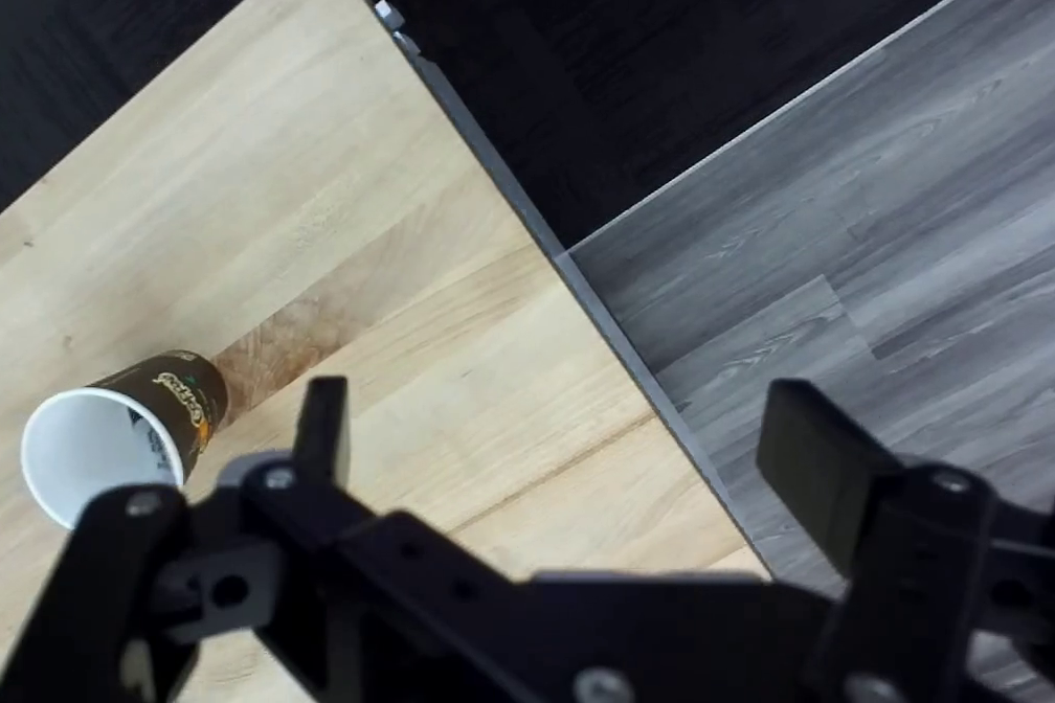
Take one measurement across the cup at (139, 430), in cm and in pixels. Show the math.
Real size: about 12.1 cm
Endpoints: (24, 476), (226, 397)
Apparent size = sqrt((226 - 24)^2 + (476 - 397)^2) = 217 px
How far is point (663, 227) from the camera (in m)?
1.301
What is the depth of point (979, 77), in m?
1.178
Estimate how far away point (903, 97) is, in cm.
119.8
